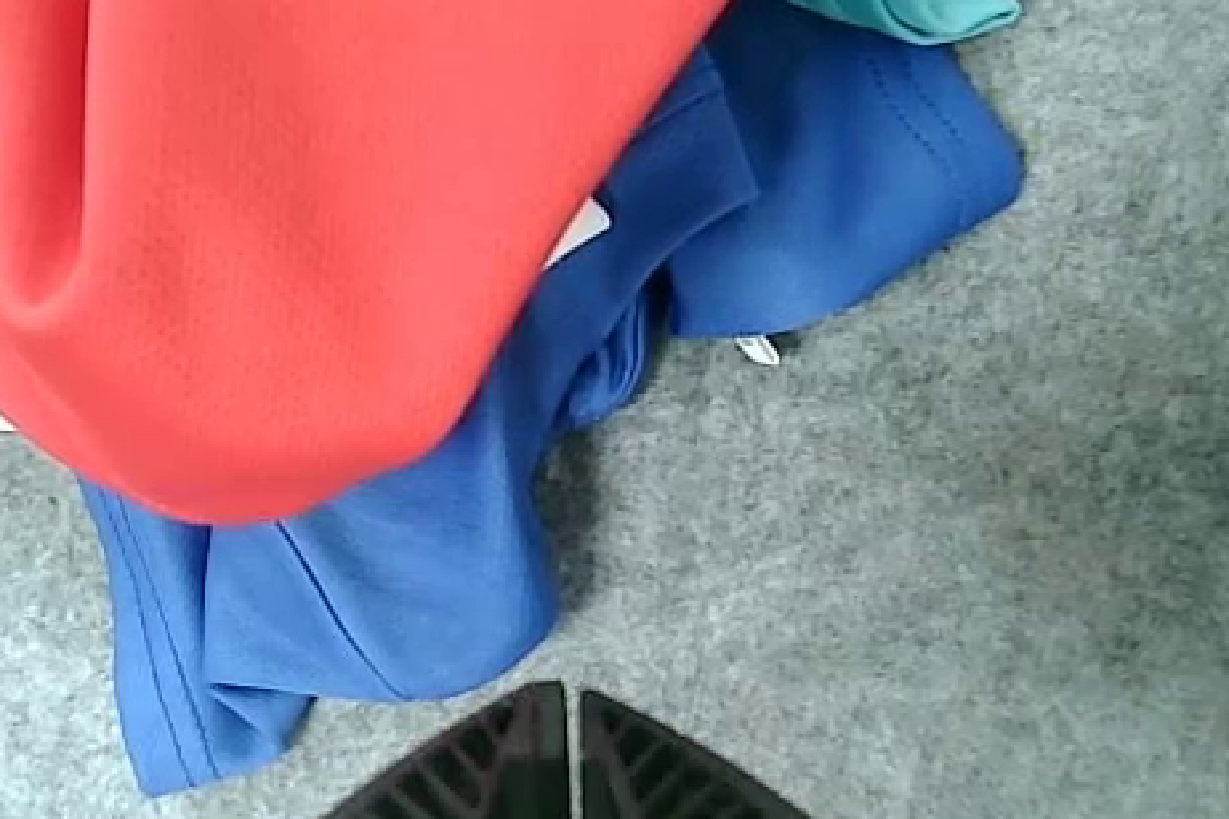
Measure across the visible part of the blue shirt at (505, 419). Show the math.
Physical size ~ 21.7 cm
Opposite edges: (119, 708), (965, 77)
Size in the image = sqrt((965 - 119)**2 + (708 - 77)**2) = 1055 px
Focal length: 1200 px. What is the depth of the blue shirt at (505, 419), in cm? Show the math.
Distance = focal length * physical size / size in the image = 1200 * 21.7 / 1055 = 24.7 cm
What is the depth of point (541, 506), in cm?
25.4
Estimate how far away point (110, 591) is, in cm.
27.3
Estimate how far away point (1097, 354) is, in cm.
23.4
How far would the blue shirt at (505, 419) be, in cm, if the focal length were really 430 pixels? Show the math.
Distance = focal length * physical size / size in the image = 430 * 21.7 / 1055 = 8.8 cm
